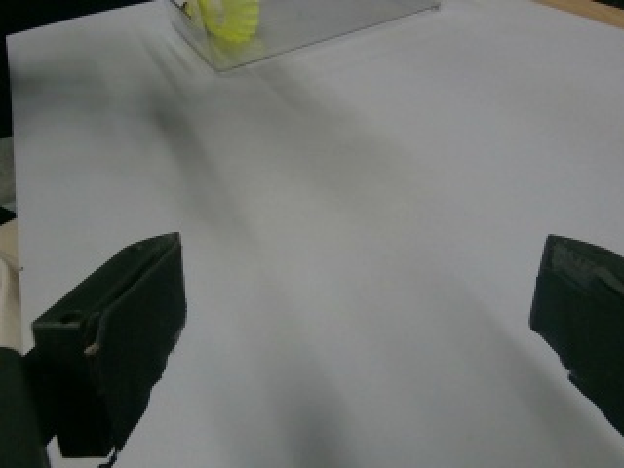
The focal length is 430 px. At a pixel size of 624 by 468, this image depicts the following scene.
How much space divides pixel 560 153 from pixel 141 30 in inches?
17.17

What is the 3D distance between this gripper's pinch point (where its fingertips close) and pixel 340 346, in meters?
0.082

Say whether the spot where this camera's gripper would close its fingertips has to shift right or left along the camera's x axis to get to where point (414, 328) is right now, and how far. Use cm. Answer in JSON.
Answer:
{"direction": "right", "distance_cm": 3.5}

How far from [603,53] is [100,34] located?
0.498m

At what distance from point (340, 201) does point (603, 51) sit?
0.274 m

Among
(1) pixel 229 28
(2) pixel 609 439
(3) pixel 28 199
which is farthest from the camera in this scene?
(1) pixel 229 28

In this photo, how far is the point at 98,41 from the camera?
459mm

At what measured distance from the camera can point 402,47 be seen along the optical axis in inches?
14.81

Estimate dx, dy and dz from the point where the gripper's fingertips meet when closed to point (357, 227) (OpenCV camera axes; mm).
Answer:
(15, -10, 118)

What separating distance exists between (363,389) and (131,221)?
16.7 centimetres

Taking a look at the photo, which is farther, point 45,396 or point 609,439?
point 609,439

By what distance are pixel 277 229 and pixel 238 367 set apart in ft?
0.267

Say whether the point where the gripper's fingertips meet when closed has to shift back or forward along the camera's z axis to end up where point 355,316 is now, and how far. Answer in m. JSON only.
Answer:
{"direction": "forward", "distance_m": 0.080}

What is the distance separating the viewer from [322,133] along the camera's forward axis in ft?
0.968

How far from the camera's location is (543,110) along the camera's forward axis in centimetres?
29.1

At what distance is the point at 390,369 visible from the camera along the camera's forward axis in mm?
174

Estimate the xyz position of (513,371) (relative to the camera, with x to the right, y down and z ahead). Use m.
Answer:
(0.081, 0.055, 0.168)

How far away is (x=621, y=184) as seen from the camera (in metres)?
0.235

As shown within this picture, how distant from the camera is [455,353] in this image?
17.5 cm

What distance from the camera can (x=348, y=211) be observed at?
0.239 m

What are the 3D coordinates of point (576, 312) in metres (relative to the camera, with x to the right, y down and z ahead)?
(0.050, 0.015, 0.079)

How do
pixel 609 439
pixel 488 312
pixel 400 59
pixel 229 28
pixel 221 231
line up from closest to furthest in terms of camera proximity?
pixel 609 439, pixel 488 312, pixel 221 231, pixel 400 59, pixel 229 28

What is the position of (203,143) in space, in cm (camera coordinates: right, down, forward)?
(-7.6, -6.4, 30.0)

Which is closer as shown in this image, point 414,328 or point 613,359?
point 613,359

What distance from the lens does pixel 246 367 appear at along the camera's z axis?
0.180 meters

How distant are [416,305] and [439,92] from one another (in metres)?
0.194

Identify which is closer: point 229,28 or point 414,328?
point 414,328
